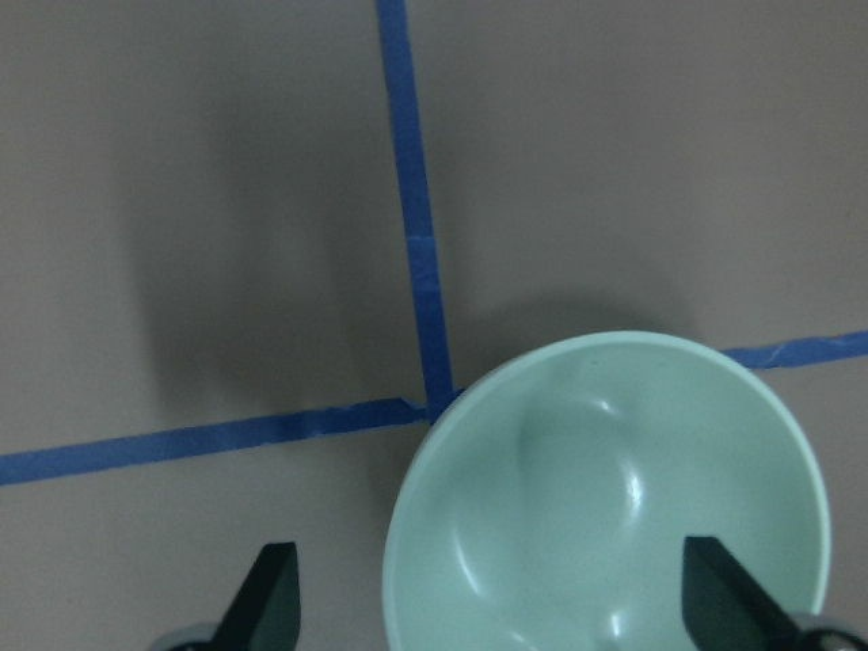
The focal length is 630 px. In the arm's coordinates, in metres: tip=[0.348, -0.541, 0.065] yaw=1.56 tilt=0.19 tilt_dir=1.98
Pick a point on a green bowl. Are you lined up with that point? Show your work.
Green bowl: pixel (556, 491)
Where the gripper would land: (450, 495)
Offset right in the image: about 0.039 m
Offset up in the image: about -0.005 m
Image right, in the arm's axes = (cos(yaw), sin(yaw)) = (cos(1.56), sin(1.56)) = (0.011, 1.000)
Image up, in the arm's axes = (-sin(yaw), cos(yaw)) = (-1.000, 0.011)
Move = offset right * image right + offset up * image up = 0.039 * (0.011, 1.000) + (-0.005) * (-1.000, 0.011) = (0.005, 0.039) m
Target = tip + move = (0.348, -0.541) + (0.005, 0.039) = (0.353, -0.502) m
Distance to move = sqrt(0.005^2 + 0.039^2) = 0.039 m
Lined up (within 0.02 m)? 0.039 >= 0.02, so no
